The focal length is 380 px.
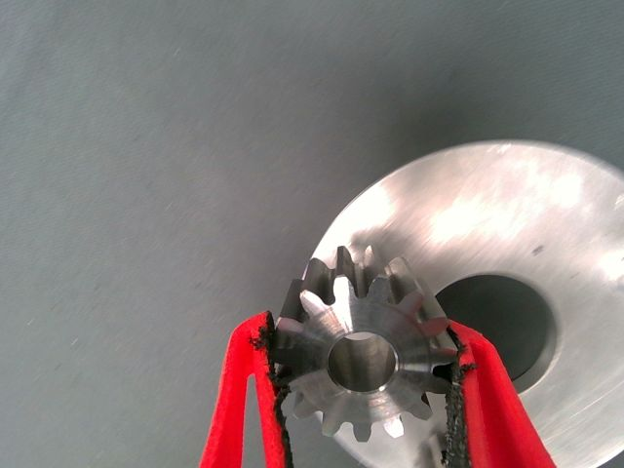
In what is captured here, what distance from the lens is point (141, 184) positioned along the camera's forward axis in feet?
0.444

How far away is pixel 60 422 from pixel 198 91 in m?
0.152

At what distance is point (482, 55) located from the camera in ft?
0.390

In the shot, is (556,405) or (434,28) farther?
(556,405)

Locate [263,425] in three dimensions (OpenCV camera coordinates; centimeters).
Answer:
(-1.0, 3.6, 7.2)

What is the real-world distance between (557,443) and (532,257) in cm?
7.5

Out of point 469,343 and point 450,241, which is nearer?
point 469,343

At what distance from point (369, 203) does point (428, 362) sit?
2.37 inches

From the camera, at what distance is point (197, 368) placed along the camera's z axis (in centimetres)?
15.2

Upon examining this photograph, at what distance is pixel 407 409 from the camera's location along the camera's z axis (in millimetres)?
84

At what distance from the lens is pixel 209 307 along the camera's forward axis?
0.477 ft

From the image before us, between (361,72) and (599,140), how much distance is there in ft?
0.264

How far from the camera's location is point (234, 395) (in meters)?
0.072

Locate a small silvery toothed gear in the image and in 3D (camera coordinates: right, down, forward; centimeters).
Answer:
(363, 364), at (1.0, 2.8, 8.5)

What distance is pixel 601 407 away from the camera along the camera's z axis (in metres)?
0.138

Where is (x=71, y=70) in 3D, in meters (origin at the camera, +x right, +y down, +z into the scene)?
(-0.084, -0.057, 0.127)

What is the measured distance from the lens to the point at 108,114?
0.130m
